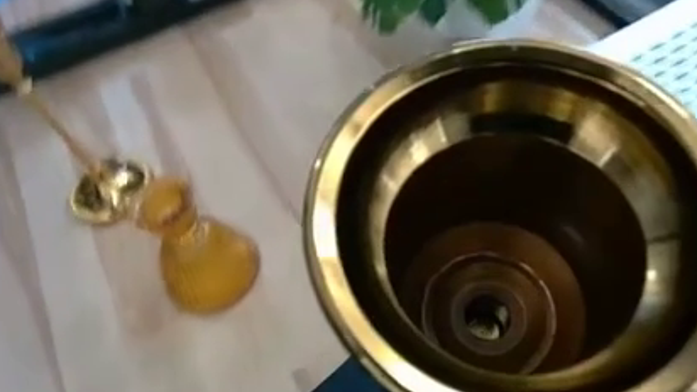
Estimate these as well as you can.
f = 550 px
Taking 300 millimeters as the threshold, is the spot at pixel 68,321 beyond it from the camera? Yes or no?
yes

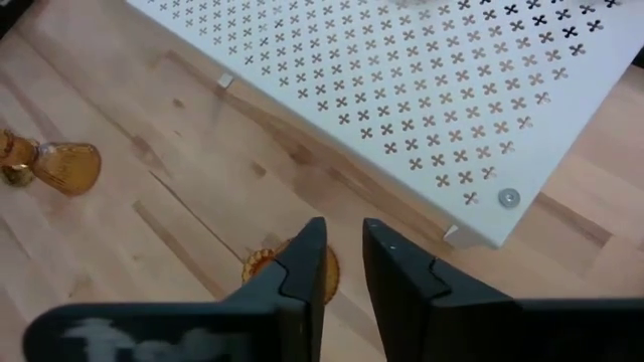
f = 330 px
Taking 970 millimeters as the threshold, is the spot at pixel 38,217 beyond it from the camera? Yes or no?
no

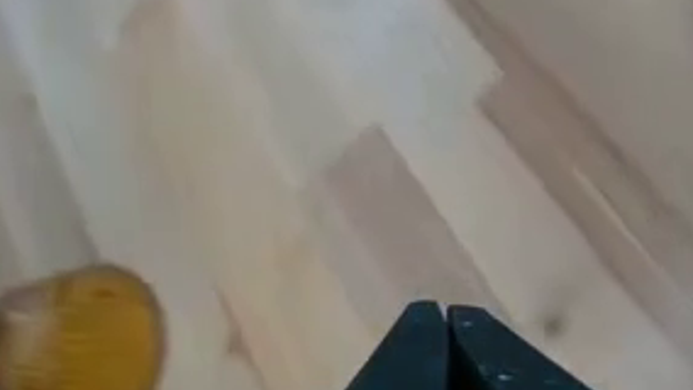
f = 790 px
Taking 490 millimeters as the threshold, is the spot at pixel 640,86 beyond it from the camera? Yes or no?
no

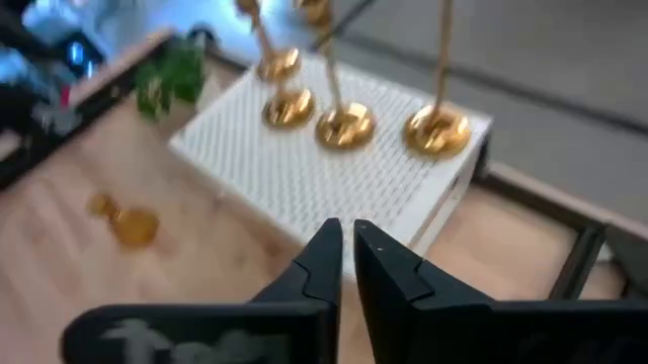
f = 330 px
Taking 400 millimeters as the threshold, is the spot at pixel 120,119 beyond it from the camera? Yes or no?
yes

